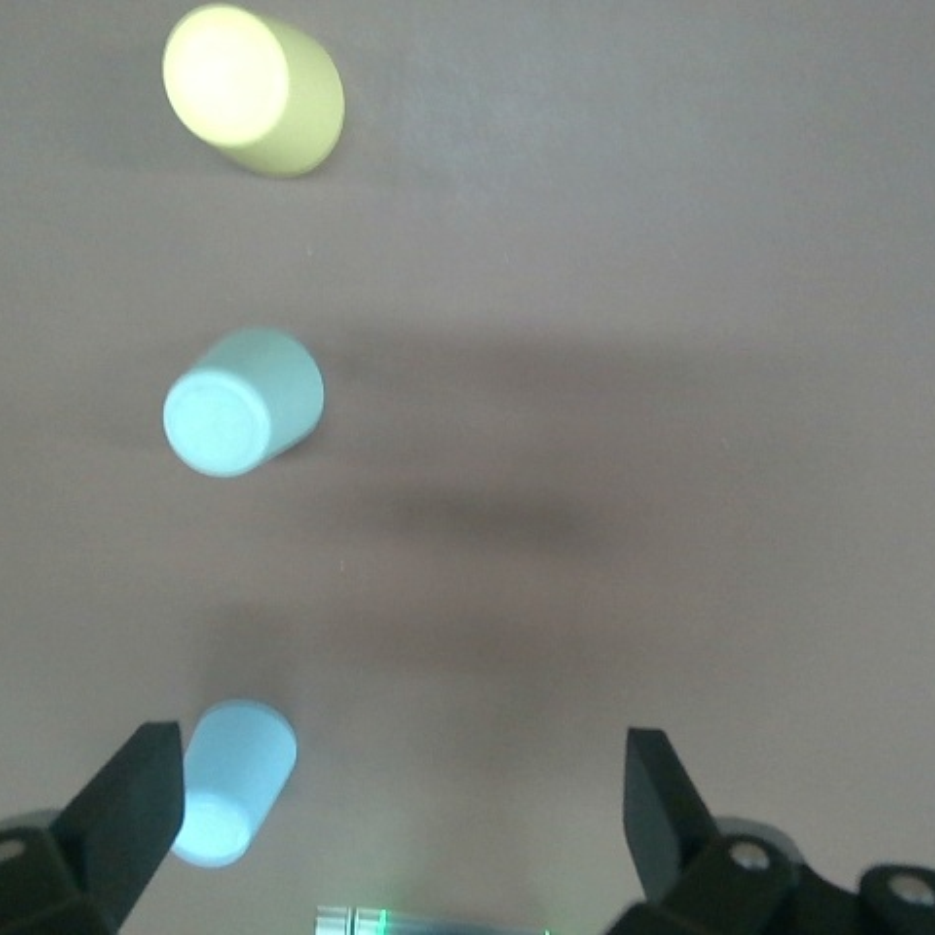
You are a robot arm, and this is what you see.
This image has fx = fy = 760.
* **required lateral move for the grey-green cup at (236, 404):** Left.
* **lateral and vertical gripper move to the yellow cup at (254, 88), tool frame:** Left: 3.1 inches / up: 8.2 inches.
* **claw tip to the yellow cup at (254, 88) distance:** 11.6 inches.
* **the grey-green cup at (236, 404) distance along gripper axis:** 8.7 inches.
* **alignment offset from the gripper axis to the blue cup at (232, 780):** Left: 5.0 inches / down: 6.5 inches.
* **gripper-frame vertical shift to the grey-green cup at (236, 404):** Up: 2.7 inches.
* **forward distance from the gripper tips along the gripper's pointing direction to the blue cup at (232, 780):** 11.2 inches.
